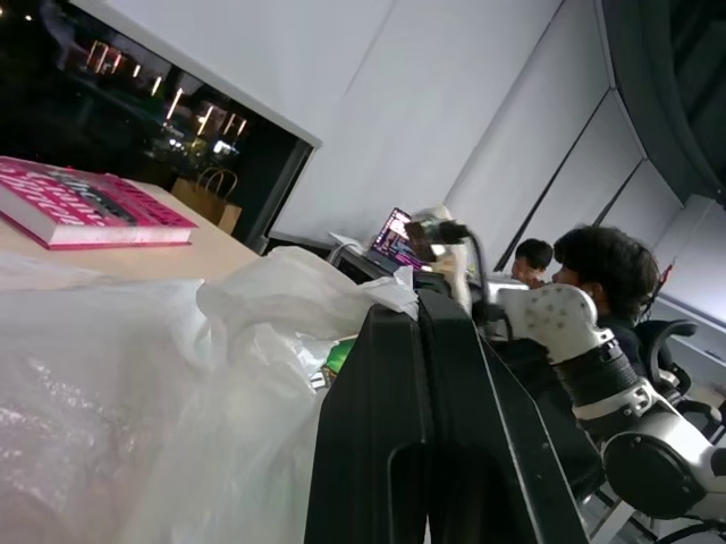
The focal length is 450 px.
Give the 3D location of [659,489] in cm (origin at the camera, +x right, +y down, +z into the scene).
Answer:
(21.1, 15.3, 31.8)

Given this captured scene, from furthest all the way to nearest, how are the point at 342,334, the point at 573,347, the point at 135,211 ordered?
the point at 135,211 → the point at 573,347 → the point at 342,334

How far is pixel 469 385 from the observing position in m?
0.06

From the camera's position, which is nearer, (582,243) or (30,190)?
(30,190)

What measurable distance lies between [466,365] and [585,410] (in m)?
0.35

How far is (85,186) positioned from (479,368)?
0.65m

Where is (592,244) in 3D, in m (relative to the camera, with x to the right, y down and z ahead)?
(0.497, -0.067, 0.971)

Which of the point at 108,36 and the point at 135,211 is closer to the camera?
the point at 135,211

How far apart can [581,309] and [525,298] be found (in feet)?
0.14

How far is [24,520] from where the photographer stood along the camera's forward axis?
0.433 ft

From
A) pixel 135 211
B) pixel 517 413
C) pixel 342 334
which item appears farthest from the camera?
pixel 135 211

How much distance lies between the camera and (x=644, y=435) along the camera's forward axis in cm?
32.6

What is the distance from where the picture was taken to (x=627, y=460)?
1.086 ft

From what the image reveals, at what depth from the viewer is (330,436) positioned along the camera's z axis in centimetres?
6.1

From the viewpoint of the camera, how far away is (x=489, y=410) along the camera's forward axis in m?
0.06

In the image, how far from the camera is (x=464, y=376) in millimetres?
65

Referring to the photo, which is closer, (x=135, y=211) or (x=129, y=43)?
(x=135, y=211)

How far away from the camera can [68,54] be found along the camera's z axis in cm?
88.5

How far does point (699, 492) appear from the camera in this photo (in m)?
0.30

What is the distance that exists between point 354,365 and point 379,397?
1.2 centimetres

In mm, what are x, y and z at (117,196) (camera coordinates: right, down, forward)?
(-334, -107, 611)

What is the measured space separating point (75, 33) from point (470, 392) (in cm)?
111.4

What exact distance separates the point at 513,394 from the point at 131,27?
1048mm
